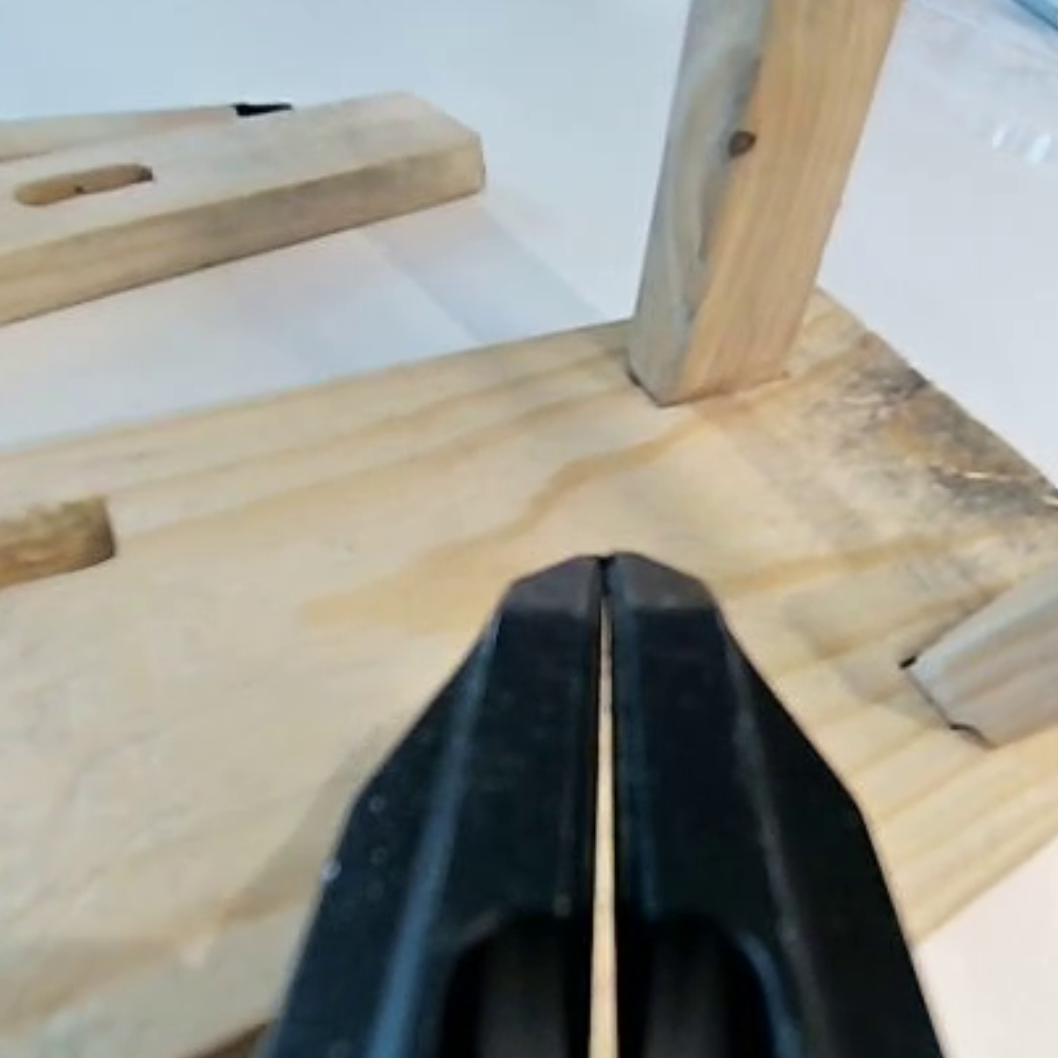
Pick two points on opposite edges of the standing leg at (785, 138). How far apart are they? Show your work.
Real size ≈ 3.6 cm
Opposite edges: (671, 116), (853, 152)
Size in the image = √((853 - 671)² + (152 - 116)²) = 186 px
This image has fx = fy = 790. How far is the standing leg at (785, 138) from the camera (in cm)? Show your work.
Distance = focal length · real size / size in the image = 790 · 3.6 / 186 = 15.3 cm
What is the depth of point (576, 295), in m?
0.237
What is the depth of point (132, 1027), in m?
0.087
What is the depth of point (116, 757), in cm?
10.6
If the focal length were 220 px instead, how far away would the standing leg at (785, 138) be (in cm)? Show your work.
Distance = focal length · real size / size in the image = 220 · 3.6 / 186 = 4.3 cm
